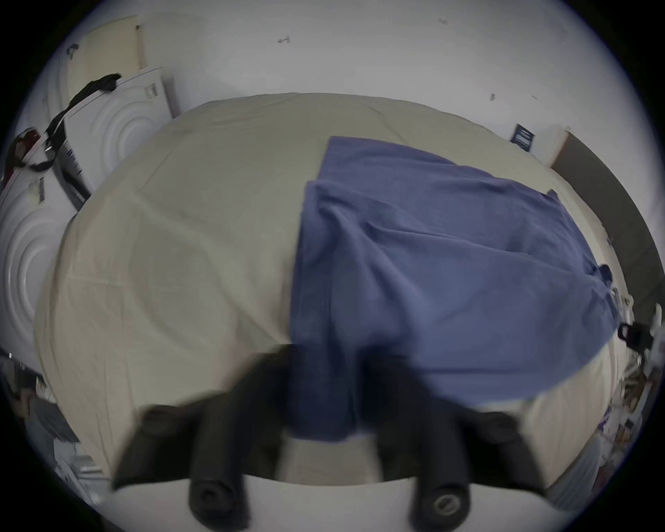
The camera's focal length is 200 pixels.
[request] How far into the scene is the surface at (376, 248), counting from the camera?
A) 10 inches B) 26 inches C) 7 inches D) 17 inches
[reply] C
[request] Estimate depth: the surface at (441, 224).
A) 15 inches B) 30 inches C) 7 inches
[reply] C
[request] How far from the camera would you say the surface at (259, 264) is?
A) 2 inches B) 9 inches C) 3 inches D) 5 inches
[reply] D
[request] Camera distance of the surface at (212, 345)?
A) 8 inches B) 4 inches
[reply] B
